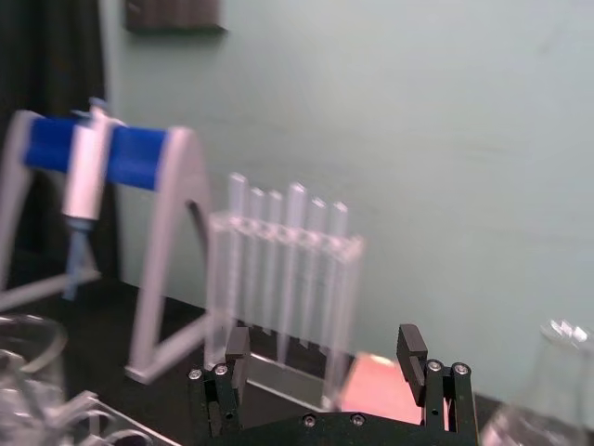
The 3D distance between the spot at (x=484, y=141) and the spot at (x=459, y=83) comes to 10.9 centimetres.
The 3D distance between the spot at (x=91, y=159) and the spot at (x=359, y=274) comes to 54.3 centimetres.
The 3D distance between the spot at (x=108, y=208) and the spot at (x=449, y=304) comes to 84.5 centimetres.
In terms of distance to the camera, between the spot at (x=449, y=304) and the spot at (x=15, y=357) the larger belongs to the spot at (x=449, y=304).
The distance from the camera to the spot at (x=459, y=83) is 61.9 centimetres.
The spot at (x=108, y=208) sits 94.5 centimetres from the camera.
